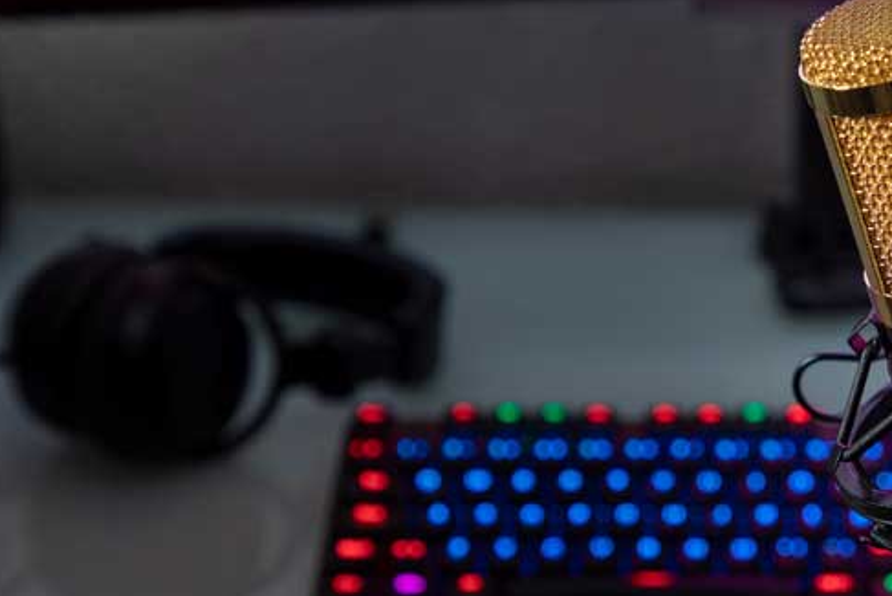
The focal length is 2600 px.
Operator: Please give distance of the rgb backlit keyboard located at x=788, y=532 from the headphone ear cup located at x=165, y=362. I need it in cm.
Robot: 27.9 centimetres.
Operator: Jaw opening for the headphone ear cup located at x=165, y=362 in cm?
Robot: 8.5 centimetres.
Operator: What is the length of the black headphones at its widest or tallest, whichever is longer in cm?
Robot: 19.1 centimetres.
Operator: Between the black headphones located at x=202, y=327 and the headphone headband located at x=332, y=288, what's the distance in cm?
Robot: 15.4 centimetres.
